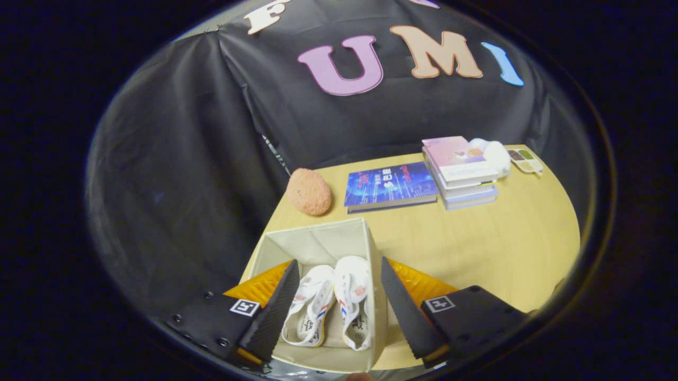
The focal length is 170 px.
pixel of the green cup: no green cup in view
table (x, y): (476, 238)
